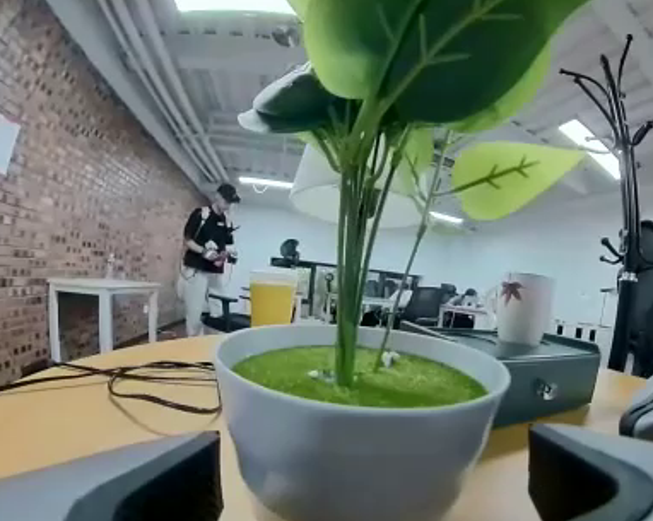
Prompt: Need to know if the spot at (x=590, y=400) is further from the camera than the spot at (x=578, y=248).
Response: no

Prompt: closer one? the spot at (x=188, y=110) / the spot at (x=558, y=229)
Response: the spot at (x=188, y=110)

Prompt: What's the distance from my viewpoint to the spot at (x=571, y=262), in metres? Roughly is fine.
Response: ~2.9 m

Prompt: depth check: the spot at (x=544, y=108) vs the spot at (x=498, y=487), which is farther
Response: the spot at (x=544, y=108)

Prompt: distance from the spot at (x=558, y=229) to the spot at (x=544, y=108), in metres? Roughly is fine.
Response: ~2.1 m

